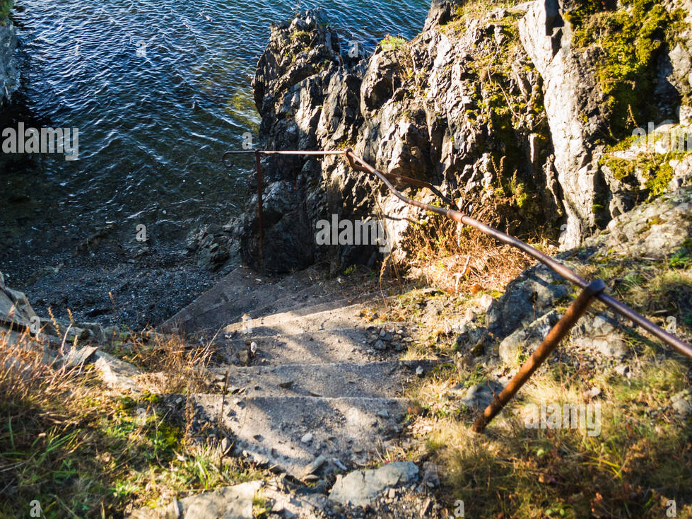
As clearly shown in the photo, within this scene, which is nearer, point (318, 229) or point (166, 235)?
point (318, 229)

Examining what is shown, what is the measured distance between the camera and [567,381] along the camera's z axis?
459 cm

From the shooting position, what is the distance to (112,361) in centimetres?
599

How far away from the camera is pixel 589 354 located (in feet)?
15.6

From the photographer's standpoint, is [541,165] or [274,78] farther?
[274,78]

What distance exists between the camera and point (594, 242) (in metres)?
6.25

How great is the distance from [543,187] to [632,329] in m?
4.02

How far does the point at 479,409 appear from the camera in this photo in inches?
190

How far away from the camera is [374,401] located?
541cm

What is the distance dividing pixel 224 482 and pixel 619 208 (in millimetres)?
6023

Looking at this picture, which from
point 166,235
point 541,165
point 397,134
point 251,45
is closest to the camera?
point 541,165

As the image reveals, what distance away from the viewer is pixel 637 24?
7319mm

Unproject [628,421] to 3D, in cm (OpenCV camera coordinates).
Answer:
(230, 132, 405)

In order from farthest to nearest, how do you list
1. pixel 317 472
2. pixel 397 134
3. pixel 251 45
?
pixel 251 45 > pixel 397 134 > pixel 317 472

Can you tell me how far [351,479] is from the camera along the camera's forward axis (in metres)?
4.23

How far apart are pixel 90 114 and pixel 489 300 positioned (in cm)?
1747

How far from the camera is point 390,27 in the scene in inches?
841

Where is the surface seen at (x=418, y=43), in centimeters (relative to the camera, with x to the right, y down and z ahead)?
(155, -459, 1077)

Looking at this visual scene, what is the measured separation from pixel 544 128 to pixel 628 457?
580 cm

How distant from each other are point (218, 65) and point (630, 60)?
17.8 meters

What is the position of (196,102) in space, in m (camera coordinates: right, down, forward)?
(-5.77, -6.06, 19.63)

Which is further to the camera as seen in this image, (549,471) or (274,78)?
(274,78)

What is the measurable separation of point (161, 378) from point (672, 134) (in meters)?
7.18
